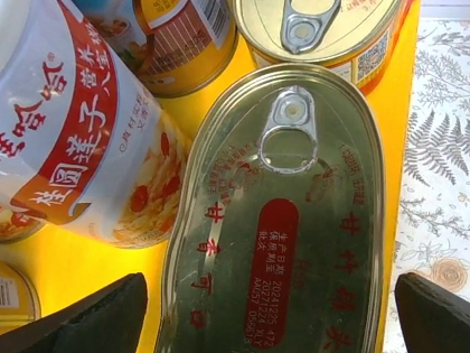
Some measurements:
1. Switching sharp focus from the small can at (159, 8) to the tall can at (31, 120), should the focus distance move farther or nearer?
nearer
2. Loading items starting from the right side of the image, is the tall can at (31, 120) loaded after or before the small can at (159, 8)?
after
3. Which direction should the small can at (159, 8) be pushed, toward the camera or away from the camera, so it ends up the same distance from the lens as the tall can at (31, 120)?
toward the camera
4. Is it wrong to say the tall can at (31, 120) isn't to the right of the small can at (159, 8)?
no
